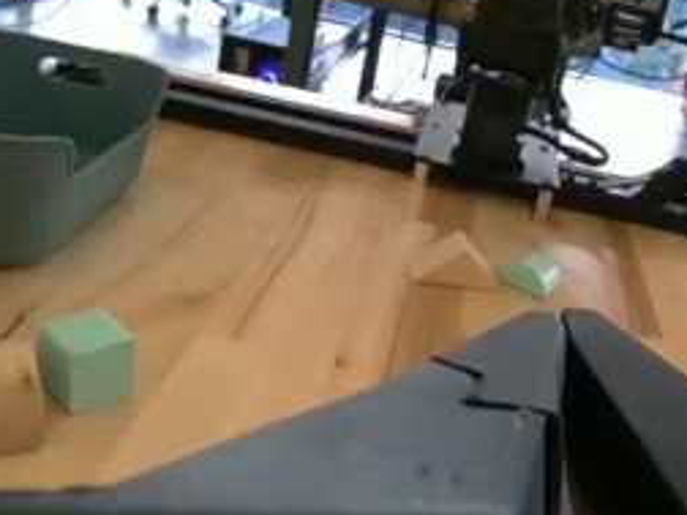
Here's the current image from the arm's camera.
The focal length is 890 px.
- Please tell me the depth of the teal cube located at x=88, y=350 as seen from the camera.
- Depth: 36.7 cm.
- How wide should I open the fingers to get around the teal cube located at x=88, y=350?
- It measures about 3.9 cm.
